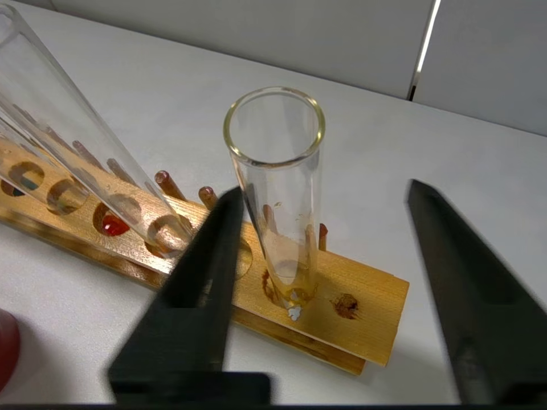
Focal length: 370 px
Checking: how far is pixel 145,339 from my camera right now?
Pixel 145,339 sits about 83 millimeters away.

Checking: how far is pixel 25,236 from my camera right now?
Pixel 25,236 sits about 284 millimeters away.

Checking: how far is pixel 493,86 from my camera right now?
Pixel 493,86 sits about 258 millimeters away.

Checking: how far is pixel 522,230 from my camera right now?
Pixel 522,230 sits about 240 millimeters away.

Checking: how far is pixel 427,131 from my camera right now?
Pixel 427,131 sits about 288 millimeters away.

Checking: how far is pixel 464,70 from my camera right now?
Pixel 464,70 sits about 259 millimeters away.

